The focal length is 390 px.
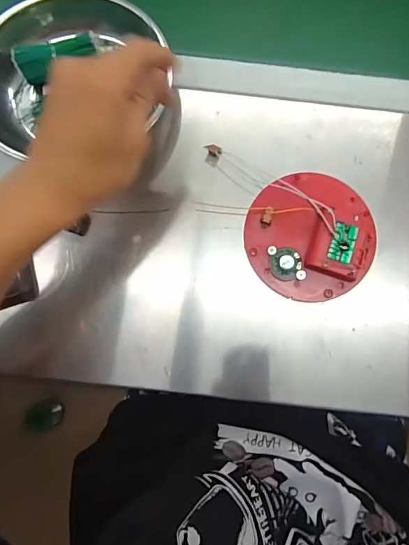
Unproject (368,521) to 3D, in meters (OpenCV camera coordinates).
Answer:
(0.157, 0.230, 0.380)

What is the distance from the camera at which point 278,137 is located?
0.385 metres

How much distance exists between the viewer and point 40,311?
1.844 ft

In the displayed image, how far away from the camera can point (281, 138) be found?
0.385m

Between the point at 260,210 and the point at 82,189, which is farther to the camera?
the point at 260,210

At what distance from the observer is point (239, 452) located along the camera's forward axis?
0.394 metres

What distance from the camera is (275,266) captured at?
35.6 centimetres

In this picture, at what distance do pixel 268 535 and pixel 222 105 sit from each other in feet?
1.276

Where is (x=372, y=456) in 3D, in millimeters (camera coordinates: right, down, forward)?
(182, 192, 424)

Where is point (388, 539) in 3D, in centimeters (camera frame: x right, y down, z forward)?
(17.6, 24.8, 38.2)

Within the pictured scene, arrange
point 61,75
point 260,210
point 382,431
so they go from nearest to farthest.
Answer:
1. point 61,75
2. point 260,210
3. point 382,431

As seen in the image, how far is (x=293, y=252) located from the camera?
35.3 centimetres

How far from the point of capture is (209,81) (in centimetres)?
39.7

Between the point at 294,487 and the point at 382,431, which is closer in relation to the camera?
the point at 294,487

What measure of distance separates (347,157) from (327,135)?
3.0 centimetres

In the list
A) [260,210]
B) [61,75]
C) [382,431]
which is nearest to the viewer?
[61,75]

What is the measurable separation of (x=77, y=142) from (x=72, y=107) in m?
0.021

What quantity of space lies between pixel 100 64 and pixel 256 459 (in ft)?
1.194

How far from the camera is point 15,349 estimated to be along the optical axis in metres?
0.547

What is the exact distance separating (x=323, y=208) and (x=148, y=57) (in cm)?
19.2

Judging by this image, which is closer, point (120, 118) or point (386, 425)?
point (120, 118)

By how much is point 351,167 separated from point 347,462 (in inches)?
12.21

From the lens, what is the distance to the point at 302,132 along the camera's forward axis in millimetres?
382
